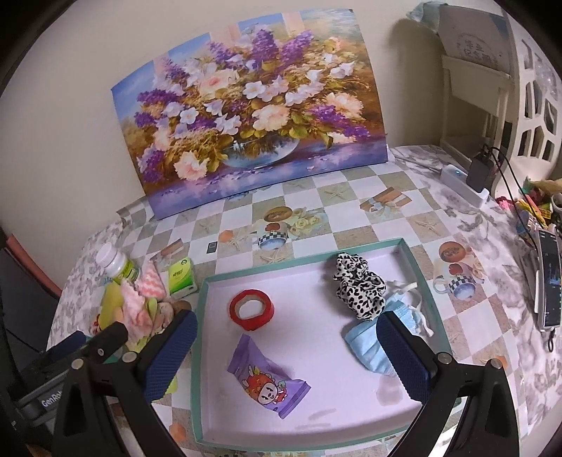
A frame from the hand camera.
Determine whether the spot at pixel <363, 407> or the tray near <424, 288> is closer to the camera. The spot at pixel <363, 407>
Determine whether the spot at pixel <451, 142> or the spot at pixel <271, 248> is closer to the camera. The spot at pixel <271, 248>
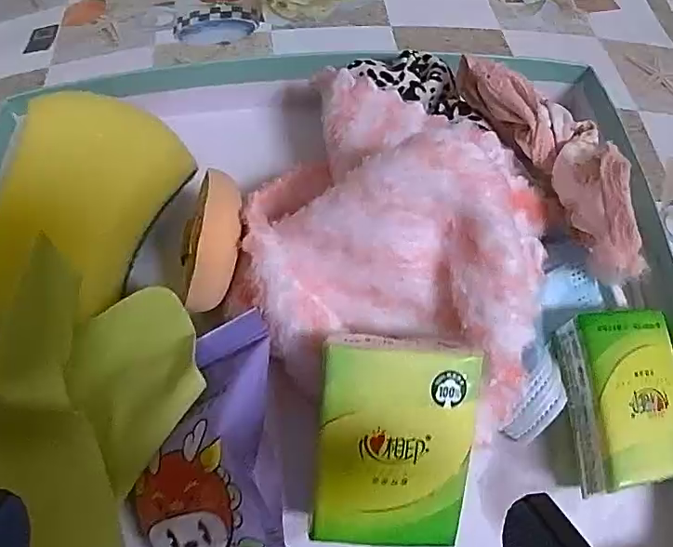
Determine whether the spot at pixel <581, 113> or the green rectangular tissue pack near <391, 443> is closer to the camera. The green rectangular tissue pack near <391, 443>
Determine whether the spot at pixel <64, 463> or the spot at pixel <521, 453> is closer to the camera. The spot at pixel <64, 463>
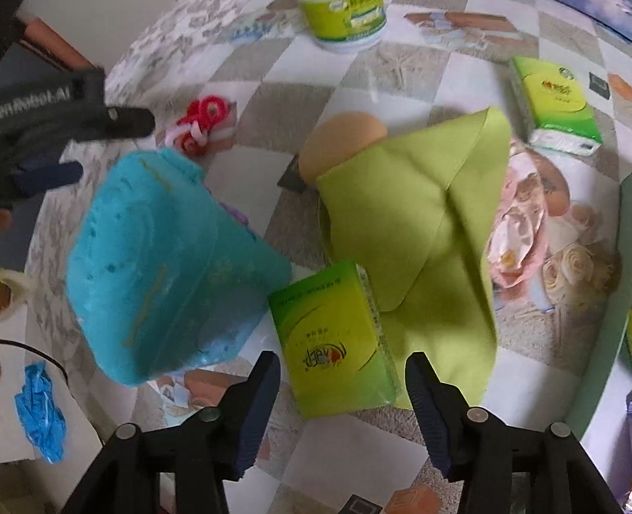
Determine whether the blue plastic case near <157, 268> or the green tissue pack near <335, 340> is closer to the camera. The blue plastic case
Determine whether the checkered worktop near <431, 86> or the green cloth near <431, 211> is closer to the camera. The green cloth
